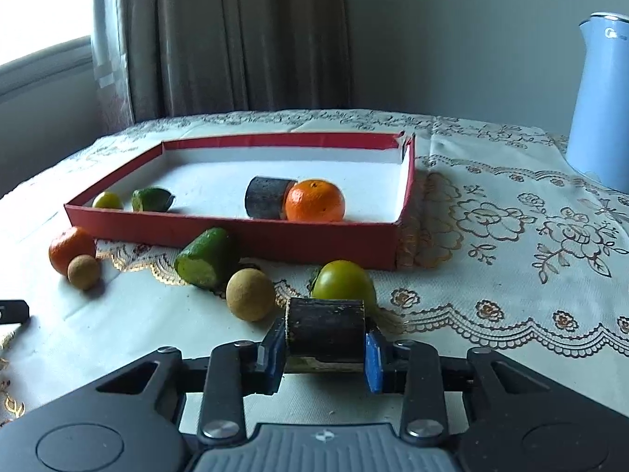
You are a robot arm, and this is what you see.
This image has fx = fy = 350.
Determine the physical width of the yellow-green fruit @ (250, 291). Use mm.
Looks like 27 mm.
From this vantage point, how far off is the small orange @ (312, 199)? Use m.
Its depth is about 0.243 m.
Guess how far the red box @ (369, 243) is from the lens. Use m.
I'd estimate 0.211 m.
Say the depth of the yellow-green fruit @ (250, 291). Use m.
The camera is 0.181 m from the yellow-green fruit @ (250, 291).
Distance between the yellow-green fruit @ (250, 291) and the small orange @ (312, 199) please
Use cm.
They're about 9.0 cm apart.
